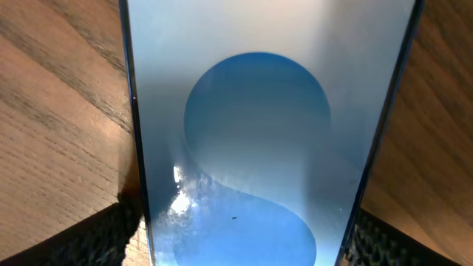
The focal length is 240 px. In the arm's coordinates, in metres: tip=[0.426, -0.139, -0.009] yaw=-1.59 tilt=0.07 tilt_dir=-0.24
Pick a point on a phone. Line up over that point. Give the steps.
Phone: at (263, 76)
Spot straight below the gripper: (236, 218)
Offset right in the image ≈ 0.007 m
Offset up in the image ≈ 0.056 m
Image right, in the arm's axes = (cos(yaw), sin(yaw)) = (cos(-1.59), sin(-1.59)) = (-0.019, -1.000)
Image up, in the arm's axes = (-sin(yaw), cos(yaw)) = (1.000, -0.019)
Move = offset right * image right + offset up * image up = 0.007 * (-0.019, -1.000) + 0.056 * (1.000, -0.019) = (0.056, -0.008) m
New position = tip + move = (0.426, -0.139) + (0.056, -0.008) = (0.482, -0.147) m
Distance to move = sqrt(0.056^2 + (-0.008)^2) = 0.057 m
Lined up to begin with (within 0.02 m)? 0.057 >= 0.02, so no
